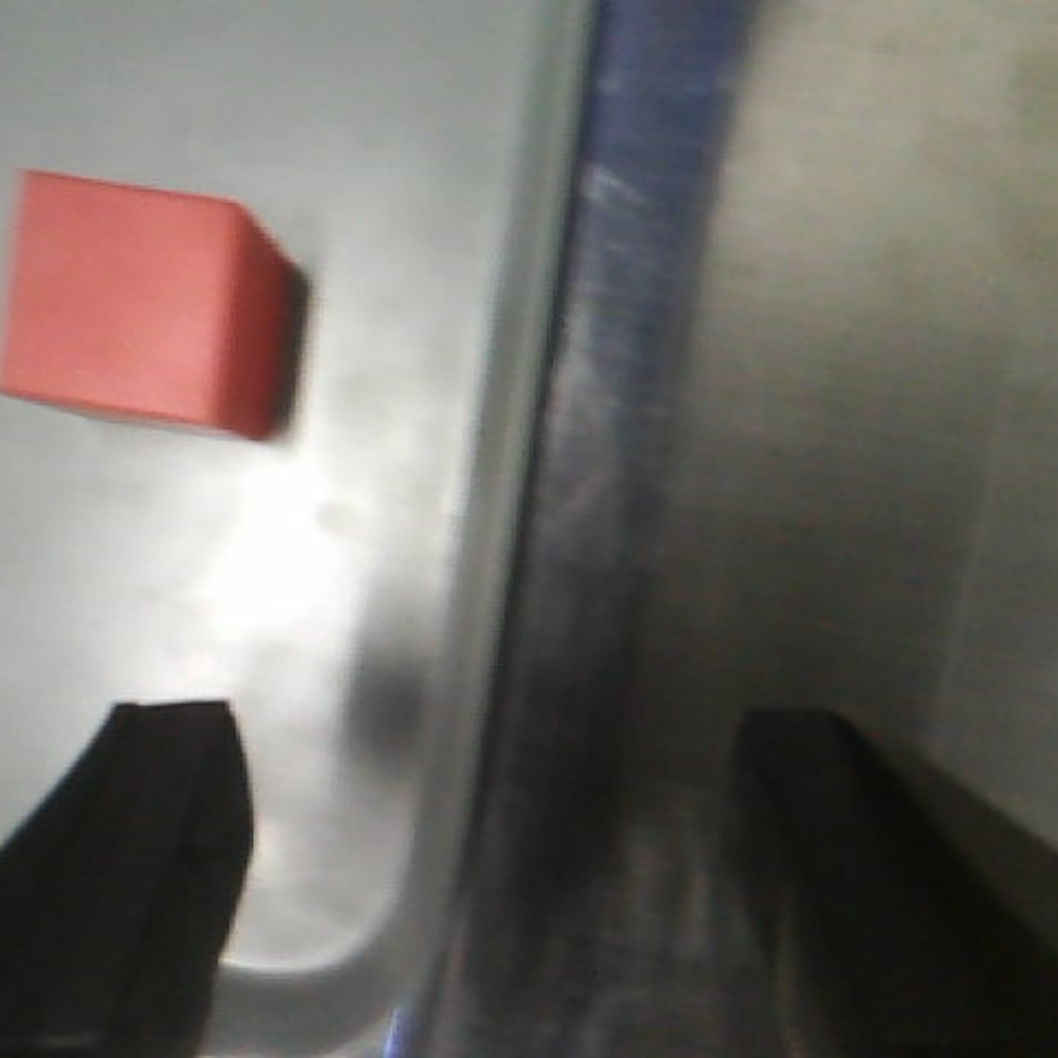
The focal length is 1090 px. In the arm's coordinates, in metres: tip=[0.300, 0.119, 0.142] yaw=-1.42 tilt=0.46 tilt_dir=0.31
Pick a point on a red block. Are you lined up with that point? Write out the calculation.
Red block: at (148, 296)
Where the gripper would land: (497, 693)
Gap right in the image ≈ -0.052 m
Gap up in the image ≈ 0.063 m
Image right, in the arm's axes = (cos(yaw), sin(yaw)) = (cos(-1.42), sin(-1.42)) = (0.150, -0.989)
Image up, in the arm's axes = (-sin(yaw), cos(yaw)) = (0.989, 0.150)
Move = gap right × image right + gap up × image up = -0.052 × (0.150, -0.989) + 0.063 × (0.989, 0.150) = (0.055, 0.061) m
New position = tip + move = (0.300, 0.119) + (0.055, 0.061) = (0.355, 0.180) m
Length of the move = √(0.055² + 0.061²) = 0.082 m
Lined up (within 0.02 m)? 0.082 ≥ 0.02, so no
